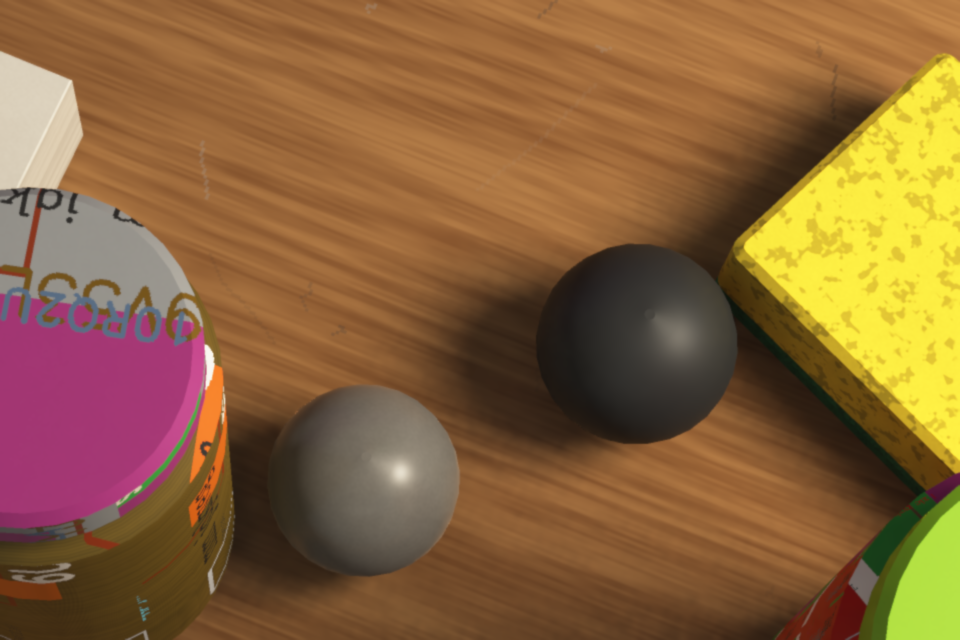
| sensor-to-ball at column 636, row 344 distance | 21 inches. |
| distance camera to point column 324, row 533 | 21 inches. |
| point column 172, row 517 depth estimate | 18 inches. |
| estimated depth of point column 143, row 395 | 17 inches. |
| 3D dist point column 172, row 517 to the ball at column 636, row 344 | 5 inches. |
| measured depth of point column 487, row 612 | 22 inches. |
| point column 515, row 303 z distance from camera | 23 inches. |
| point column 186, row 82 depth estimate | 23 inches. |
